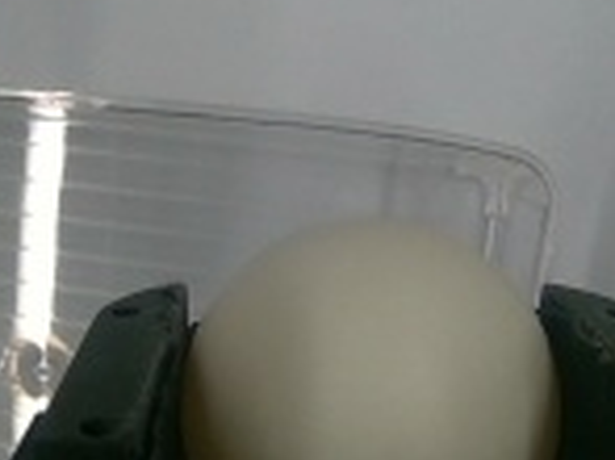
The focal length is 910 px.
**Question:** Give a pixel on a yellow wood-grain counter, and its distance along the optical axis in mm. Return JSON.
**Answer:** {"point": null, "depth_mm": null}

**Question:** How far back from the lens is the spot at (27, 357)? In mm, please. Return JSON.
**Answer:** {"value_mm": 278}

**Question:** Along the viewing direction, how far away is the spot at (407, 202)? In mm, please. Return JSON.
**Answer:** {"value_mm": 264}

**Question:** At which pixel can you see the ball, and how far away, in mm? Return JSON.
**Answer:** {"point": [370, 407], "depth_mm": 73}

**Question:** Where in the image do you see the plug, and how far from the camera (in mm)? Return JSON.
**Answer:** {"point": null, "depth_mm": null}

